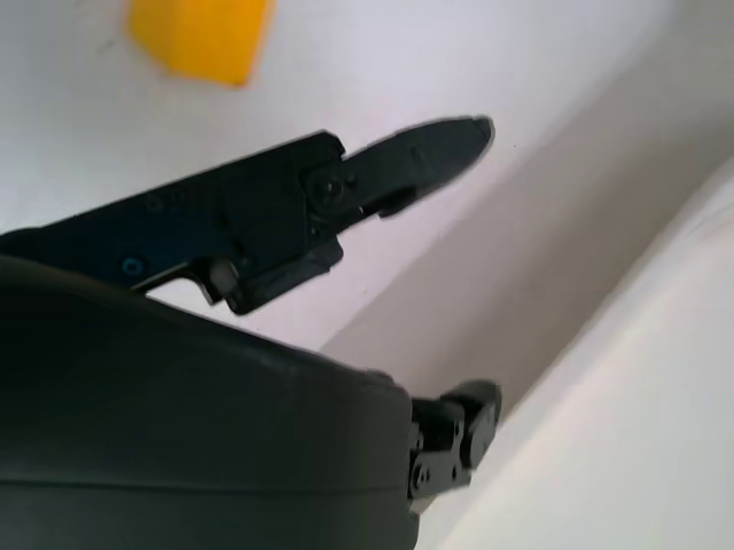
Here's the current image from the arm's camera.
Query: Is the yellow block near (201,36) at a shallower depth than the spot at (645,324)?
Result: Yes.
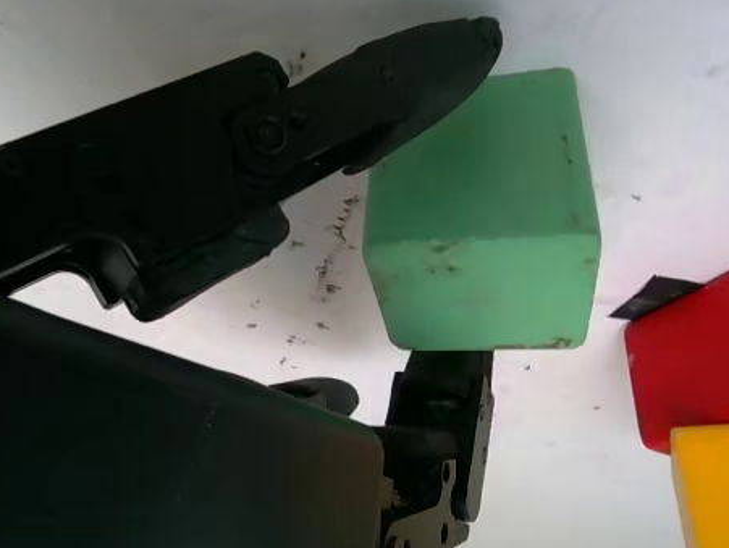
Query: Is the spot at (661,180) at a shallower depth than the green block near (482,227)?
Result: No.
